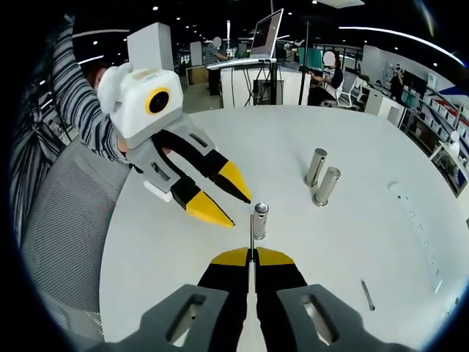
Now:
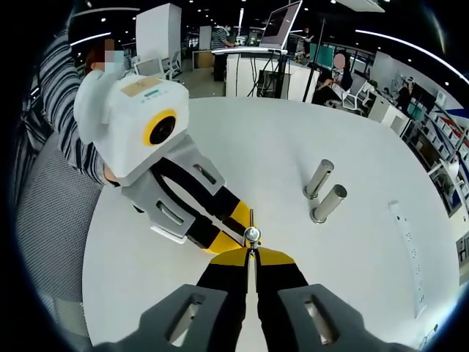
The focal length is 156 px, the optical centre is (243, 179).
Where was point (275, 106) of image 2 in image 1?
[271, 111]
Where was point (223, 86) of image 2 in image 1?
[219, 100]
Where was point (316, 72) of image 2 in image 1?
[308, 75]
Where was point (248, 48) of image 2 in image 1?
[239, 61]
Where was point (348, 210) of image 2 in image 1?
[348, 193]
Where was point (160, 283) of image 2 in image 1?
[179, 273]
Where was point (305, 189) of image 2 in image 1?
[306, 178]
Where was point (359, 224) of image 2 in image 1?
[360, 205]
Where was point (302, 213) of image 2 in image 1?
[304, 199]
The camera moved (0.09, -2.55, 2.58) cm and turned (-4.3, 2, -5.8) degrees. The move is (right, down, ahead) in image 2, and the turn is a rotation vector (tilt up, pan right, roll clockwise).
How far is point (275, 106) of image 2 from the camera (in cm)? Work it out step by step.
In image 1: (271, 111)
Lens distortion: too large to triangulate
Estimated depth ≈ 42.7 cm
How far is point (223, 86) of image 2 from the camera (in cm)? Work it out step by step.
In image 1: (219, 100)
Lens distortion: too large to triangulate
Estimated depth ≈ 275.5 cm
